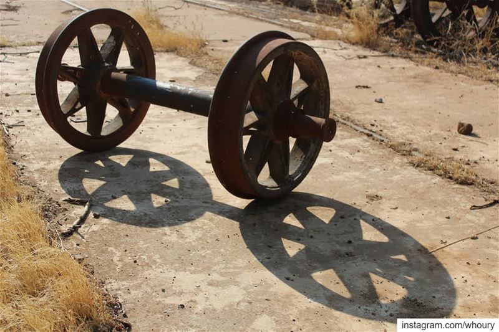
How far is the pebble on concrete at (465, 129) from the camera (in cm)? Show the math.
Edges: (456, 128), (473, 128)
Actual size ≈ 14.7 cm
Apparent size = 473 - 456 = 17 px
Focal length ≈ 680 px
Distance = focal length · actual size / apparent size = 680 · 14.7 / 17 = 588.0 cm
